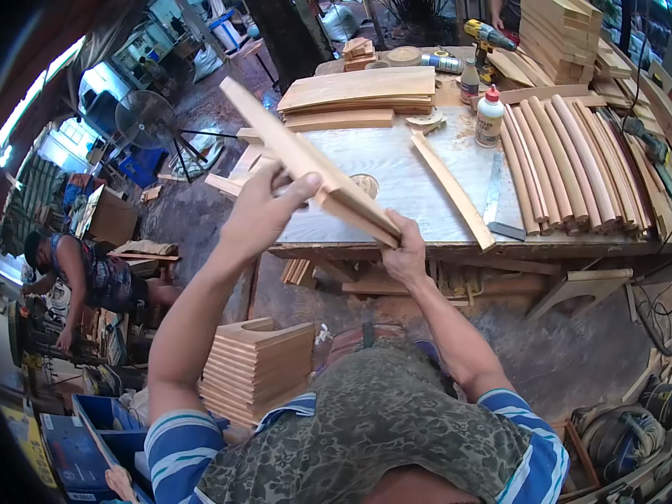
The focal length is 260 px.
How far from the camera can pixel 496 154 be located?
588mm

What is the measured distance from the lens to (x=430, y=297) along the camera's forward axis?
0.44 meters

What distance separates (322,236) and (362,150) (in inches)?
11.41

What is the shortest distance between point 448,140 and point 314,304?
124.7 cm

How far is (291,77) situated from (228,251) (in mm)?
2792

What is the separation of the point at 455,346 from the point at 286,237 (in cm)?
52.1

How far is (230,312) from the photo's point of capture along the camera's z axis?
1936mm

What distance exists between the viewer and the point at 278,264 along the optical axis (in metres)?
1.76

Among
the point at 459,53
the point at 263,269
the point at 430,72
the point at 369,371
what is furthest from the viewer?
the point at 263,269

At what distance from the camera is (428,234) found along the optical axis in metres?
0.59

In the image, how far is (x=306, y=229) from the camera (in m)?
0.71

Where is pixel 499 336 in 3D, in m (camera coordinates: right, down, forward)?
(0.869, 0.465, 1.139)

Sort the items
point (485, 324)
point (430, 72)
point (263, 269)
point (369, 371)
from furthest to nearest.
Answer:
1. point (263, 269)
2. point (485, 324)
3. point (430, 72)
4. point (369, 371)

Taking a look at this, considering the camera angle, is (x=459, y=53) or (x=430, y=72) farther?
(x=459, y=53)

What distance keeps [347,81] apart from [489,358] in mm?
865

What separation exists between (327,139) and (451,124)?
405 millimetres

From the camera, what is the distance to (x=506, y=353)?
43.17 inches

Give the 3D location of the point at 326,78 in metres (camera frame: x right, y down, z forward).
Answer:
(-0.048, -0.613, 0.773)

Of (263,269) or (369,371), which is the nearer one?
(369,371)

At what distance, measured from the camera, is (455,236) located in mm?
563

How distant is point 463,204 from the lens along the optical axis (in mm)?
531

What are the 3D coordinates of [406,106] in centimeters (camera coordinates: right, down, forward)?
(20.9, -45.3, 69.2)
